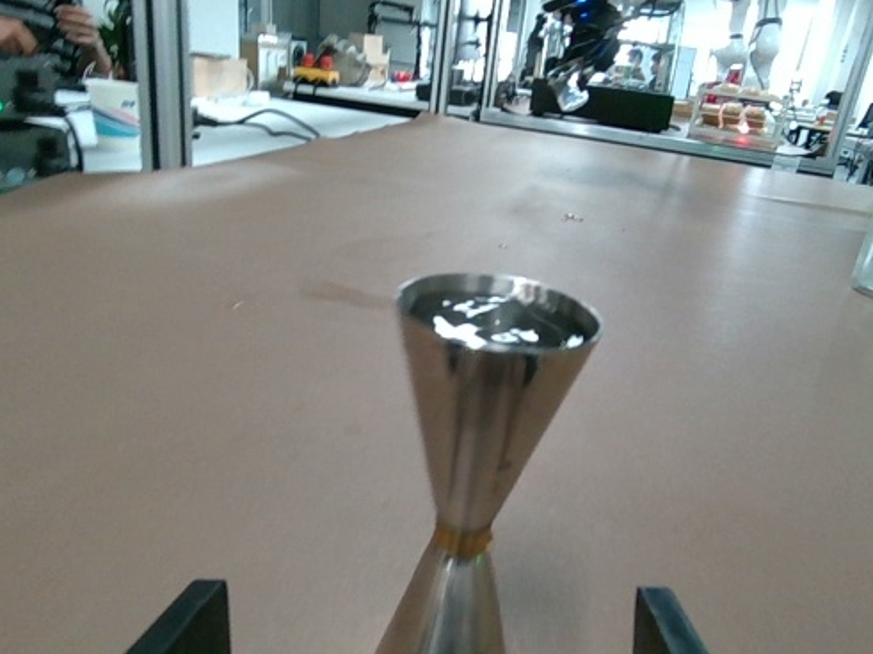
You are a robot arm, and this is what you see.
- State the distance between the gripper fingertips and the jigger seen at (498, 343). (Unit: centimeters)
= 6.9
